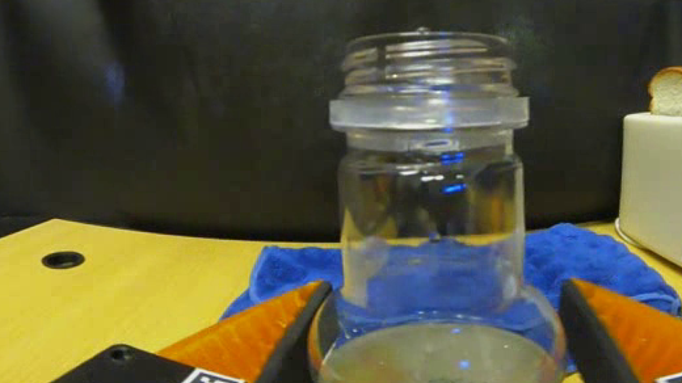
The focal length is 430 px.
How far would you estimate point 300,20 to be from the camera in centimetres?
37.9

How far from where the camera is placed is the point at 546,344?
0.339 feet

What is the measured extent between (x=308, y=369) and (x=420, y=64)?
10.7cm

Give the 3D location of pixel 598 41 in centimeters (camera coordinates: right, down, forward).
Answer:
(27.5, -17.8, 36.0)

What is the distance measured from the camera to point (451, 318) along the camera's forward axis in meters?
0.10

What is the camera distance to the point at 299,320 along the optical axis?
131mm

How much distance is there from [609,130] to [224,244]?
470 millimetres

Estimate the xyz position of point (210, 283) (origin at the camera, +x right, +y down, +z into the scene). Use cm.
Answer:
(-12.9, 10.5, 38.8)

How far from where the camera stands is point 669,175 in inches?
10.93

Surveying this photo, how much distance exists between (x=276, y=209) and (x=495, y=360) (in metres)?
0.38

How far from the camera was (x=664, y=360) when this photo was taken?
0.254 feet

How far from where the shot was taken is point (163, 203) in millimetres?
475

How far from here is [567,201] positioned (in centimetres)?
41.8

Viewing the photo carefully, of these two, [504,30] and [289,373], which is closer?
[289,373]

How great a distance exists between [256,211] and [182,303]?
0.16m

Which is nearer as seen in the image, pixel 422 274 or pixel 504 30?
pixel 422 274
